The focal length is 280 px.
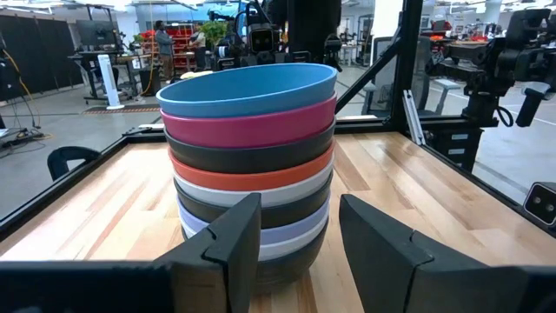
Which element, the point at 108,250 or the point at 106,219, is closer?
the point at 108,250

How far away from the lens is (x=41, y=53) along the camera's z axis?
4.812 meters

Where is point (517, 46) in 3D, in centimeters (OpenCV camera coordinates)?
(53.3, -25.2, 62.5)

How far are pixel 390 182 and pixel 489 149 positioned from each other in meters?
3.194

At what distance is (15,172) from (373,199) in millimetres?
3527

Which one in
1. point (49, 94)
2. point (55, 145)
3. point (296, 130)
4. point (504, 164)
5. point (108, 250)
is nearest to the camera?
point (296, 130)

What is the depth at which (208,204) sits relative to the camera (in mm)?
204

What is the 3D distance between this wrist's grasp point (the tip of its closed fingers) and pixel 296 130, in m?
0.087

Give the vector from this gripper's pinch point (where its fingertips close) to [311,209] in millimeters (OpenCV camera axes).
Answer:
(15, 20, 112)

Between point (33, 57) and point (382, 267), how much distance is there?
6467 millimetres

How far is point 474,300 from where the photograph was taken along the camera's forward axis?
0.042 m

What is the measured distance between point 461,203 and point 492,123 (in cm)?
50.1

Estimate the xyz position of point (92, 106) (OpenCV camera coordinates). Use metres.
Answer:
(-3.313, -0.925, 4.928)

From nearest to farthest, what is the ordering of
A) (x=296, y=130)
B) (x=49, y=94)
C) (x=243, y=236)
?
(x=243, y=236), (x=296, y=130), (x=49, y=94)

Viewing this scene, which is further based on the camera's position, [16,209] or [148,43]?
[148,43]

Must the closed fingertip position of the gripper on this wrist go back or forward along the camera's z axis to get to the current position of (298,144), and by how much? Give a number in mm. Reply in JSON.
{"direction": "forward", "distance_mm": 82}

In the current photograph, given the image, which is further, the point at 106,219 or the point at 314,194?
the point at 106,219

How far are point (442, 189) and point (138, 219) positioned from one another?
0.493 metres

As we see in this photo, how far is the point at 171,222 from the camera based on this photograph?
0.416 meters

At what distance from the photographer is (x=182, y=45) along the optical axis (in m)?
5.185

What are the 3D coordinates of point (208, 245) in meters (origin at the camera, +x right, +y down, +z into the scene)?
(-0.017, 0.020, 0.066)

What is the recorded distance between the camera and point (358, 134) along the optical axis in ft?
2.493

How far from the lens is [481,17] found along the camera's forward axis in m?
4.155

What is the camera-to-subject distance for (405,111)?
0.737m

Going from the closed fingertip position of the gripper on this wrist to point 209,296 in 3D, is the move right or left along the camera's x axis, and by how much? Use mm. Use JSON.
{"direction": "left", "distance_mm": 23}

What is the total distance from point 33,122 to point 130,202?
191.41 inches

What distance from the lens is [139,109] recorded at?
4685 mm
